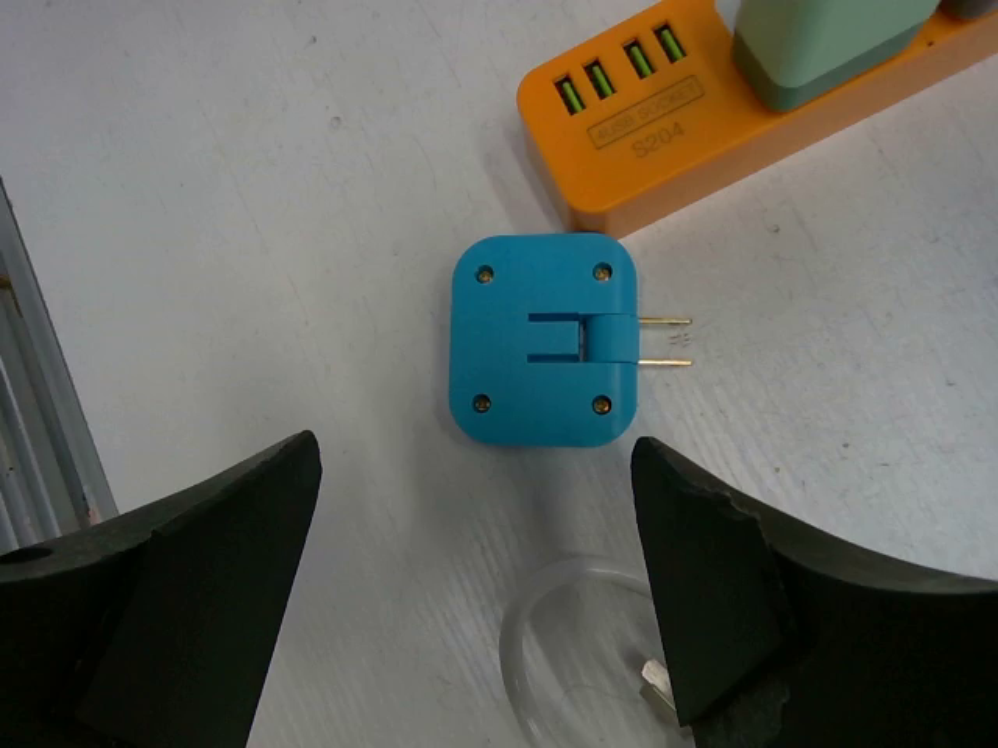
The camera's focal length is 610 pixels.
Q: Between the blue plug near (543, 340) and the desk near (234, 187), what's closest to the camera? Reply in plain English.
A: The blue plug is nearer the lens.
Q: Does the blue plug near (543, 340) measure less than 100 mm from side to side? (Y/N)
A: Y
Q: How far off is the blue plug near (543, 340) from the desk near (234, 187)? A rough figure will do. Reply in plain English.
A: That's roughly 133 mm.
